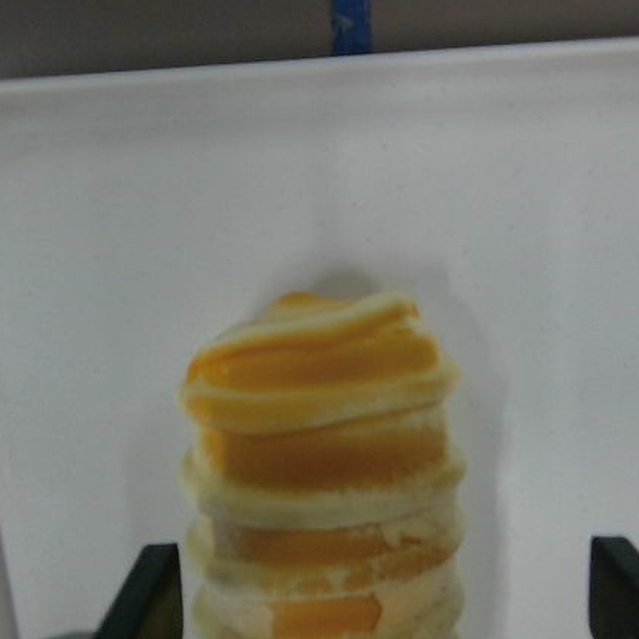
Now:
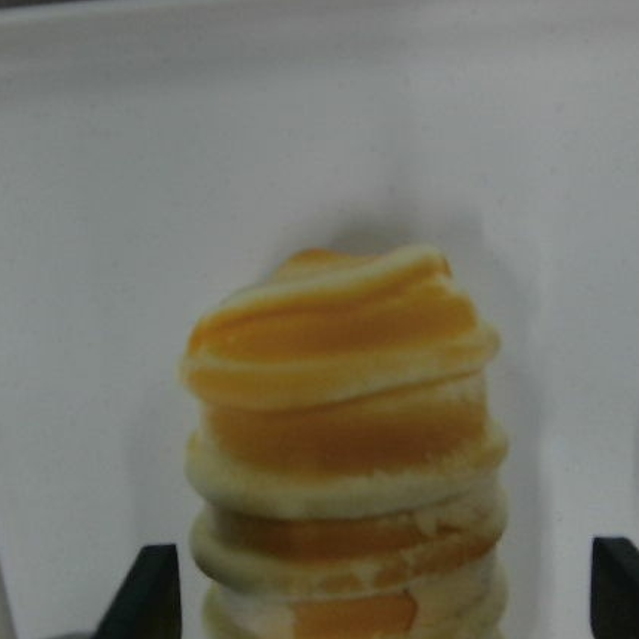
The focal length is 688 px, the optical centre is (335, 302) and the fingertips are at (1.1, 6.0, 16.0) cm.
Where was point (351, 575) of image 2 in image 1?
[325, 579]
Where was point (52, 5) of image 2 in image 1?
[76, 74]
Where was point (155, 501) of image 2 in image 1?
[151, 510]
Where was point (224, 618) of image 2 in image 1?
[210, 618]
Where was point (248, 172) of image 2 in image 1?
[243, 222]
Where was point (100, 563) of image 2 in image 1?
[100, 566]
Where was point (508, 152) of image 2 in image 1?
[472, 210]
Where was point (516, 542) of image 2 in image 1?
[472, 553]
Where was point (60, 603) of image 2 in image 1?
[62, 603]
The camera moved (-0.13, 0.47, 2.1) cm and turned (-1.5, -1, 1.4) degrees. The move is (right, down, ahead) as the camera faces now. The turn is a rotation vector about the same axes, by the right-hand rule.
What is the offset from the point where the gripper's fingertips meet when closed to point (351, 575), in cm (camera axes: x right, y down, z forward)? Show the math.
Same point in image 1: (325, 579)
Lens distortion: small
Corrected for the turn = (325, 579) rotated by (1.5, 1, -1.4) degrees = (344, 558)
Parallax in y = 558 − 575 = -17 px
Pixels from centre = 558 − 302 = 256 px
Depth = (focal length × move down − pixels from centre × move ahead) ÷ parallax = (688 × 0.47 − 256 × 2.1) ÷ (-17) = (323.36 − 537.6) ÷ (-17) = -214.24 ÷ (-17) = 12.6 cm
Right of the camera = (x − centre x) × depth ÷ focal length = (351 − 335) × 12.6 ÷ 688 = 0.3 cm
Down from the camera = (y − centre y) × depth ÷ focal length = (575 − 302) × 12.6 ÷ 688 = 5.0 cm
Offset = (right, down, depth) − fingertips = (0.3, 5.0, 12.6) − (1.1, 6.0, 16.0) = (-0.8, -1.0, -3.4) cm
Is that point where the fingertips would close? maybe
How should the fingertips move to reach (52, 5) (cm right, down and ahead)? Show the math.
Same point in image 1: (76, 74)
Lens distortion: small
Corrected for the turn = (76, 74) rotated by (1.5, 1, -1.4) degrees = (82, 62)
Parallax in y = 62 − 5 = 57 px
Pixels from centre = 62 − 302 = -240 px
Depth = (focal length × move down − pixels from centre × move ahead) ÷ parallax = (688 × 0.47 − (-240) × 2.1) ÷ 57 = (323.36 − (-504)) ÷ 57 = 827.36 ÷ 57 = 14.5 cm
Right of the camera = (x − centre x) × depth ÷ focal length = (52 − 335) × 14.5 ÷ 688 = -6.0 cm
Down from the camera = (y − centre y) × depth ÷ focal length = (5 − 302) × 14.5 ÷ 688 = -6.3 cm
Offset = (right, down, depth) − fingertips = (-6.0, -6.3, 14.5) − (1.1, 6.0, 16.0) = (-7.1, -12.3, -1.5) cm
Is that point where the fingertips would close? no
